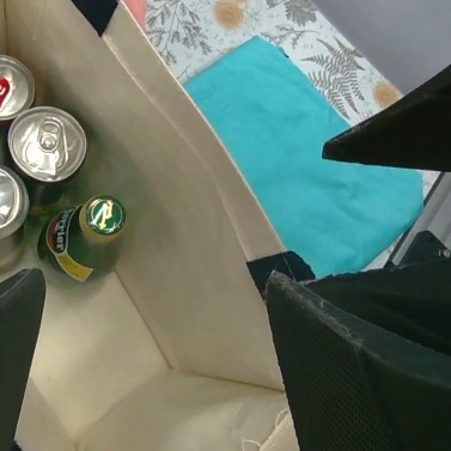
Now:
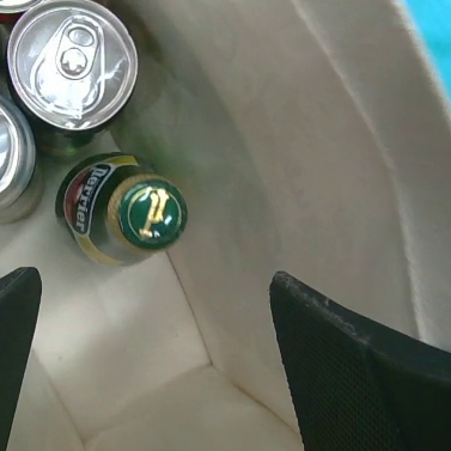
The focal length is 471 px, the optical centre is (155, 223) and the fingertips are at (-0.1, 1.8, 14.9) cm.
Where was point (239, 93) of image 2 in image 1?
[140, 154]
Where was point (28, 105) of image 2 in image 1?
[23, 169]
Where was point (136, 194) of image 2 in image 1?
[94, 204]
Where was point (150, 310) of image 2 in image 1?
[114, 331]
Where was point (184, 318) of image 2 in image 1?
[143, 335]
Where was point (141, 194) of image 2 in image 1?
[97, 203]
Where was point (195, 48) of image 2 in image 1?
[113, 130]
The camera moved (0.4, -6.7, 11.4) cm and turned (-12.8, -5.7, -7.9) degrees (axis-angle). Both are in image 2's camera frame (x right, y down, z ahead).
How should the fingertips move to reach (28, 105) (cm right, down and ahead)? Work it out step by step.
Same point in image 1: (23, 169)
Lens distortion: small
Corrected for the turn = (23, 169) rotated by (12.8, 5.7, 7.9) degrees = (83, 45)
Shift in y = 45 - 105 = -60 px
Pixels from centre = 45 - 223 = -178 px
Depth = (focal length * move down - pixels from centre * move ahead) / shift = (471 * (-6.7) - (-178) * 11.4) / (-60) = (-3155.7 - (-2029.2)) / (-60) = -1126.5 / (-60) = 18.8 cm
Right of the camera = (x - centre x) * depth / focal length = (28 - 155) * 18.8 / 471 = -5.1 cm
Down from the camera = (y - centre y) * depth / focal length = (105 - 223) * 18.8 / 471 = -4.7 cm
From the fingertips = (right, down, depth) - fingertips = (-5.1, -4.7, 18.8) - (-0.1, 1.8, 14.9) = (-5.0, -6.5, 3.9) cm
Between the fingers? no
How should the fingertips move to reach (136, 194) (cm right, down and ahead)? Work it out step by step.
Same point in image 1: (94, 204)
Lens distortion: small
Corrected for the turn = (94, 204) rotated by (12.8, 5.7, 7.9) degrees = (151, 91)
Shift in y = 91 - 194 = -103 px
Pixels from centre = 91 - 223 = -132 px
Depth = (focal length * move down - pixels from centre * move ahead) / shift = (471 * (-6.7) - (-132) * 11.4) / (-103) = (-3155.7 - (-1504.8)) / (-103) = -1650.9 / (-103) = 16.0 cm
Right of the camera = (x - centre x) * depth / focal length = (136 - 155) * 16.0 / 471 = -0.6 cm
Down from the camera = (y - centre y) * depth / focal length = (194 - 223) * 16.0 / 471 = -1.0 cm
From the fingertips = (right, down, depth) - fingertips = (-0.6, -1.0, 16.0) - (-0.1, 1.8, 14.9) = (-0.5, -2.8, 1.1) cm
Between the fingers? no
